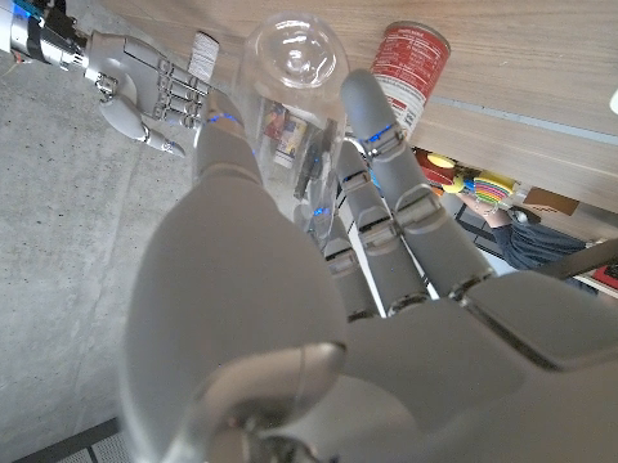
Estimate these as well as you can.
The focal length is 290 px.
Input: I want the one farther from the camera, pixel [569, 184] or pixel [85, 147].
Output: pixel [85, 147]
Input: From where the camera sits, does pixel [437, 27] lie nearer than pixel [35, 317]? Answer yes or no.
Output: yes
Input: Which would the camera see as farther away: pixel [148, 75] or pixel [39, 310]?
Output: pixel [39, 310]
Input: Roughly how far is pixel [148, 75] from pixel [85, 147] in the actual scene? Give it in centimeters.
Output: 61.4 cm
Input: Work out how far pixel [26, 432] is from the camera's viewpoint. Give it in centimeters.
Output: 98.6 cm
